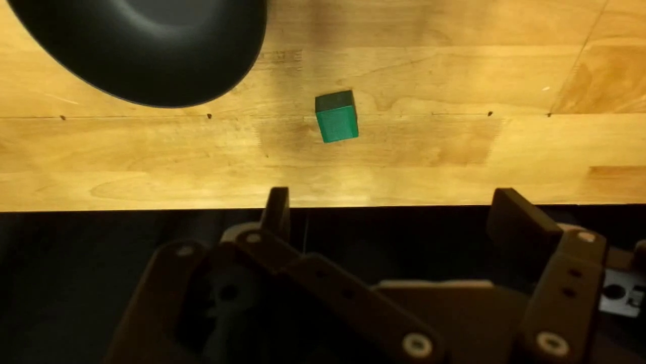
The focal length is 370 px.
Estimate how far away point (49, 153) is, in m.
0.440
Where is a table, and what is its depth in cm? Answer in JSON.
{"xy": [414, 171], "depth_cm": 46.7}
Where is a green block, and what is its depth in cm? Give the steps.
Location: (337, 119)
Opposite edges: (317, 120), (355, 113)
Span in the image = √((355 - 317)² + (120 - 113)²) = 39 px
Real span ≈ 4.0 cm
Distance from the camera = focal length · real span / span in the image = 370 · 4.0 / 39 = 37.9 cm
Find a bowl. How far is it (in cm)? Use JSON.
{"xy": [151, 58], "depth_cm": 32.2}
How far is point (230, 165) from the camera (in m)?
0.456
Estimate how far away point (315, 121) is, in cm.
41.2
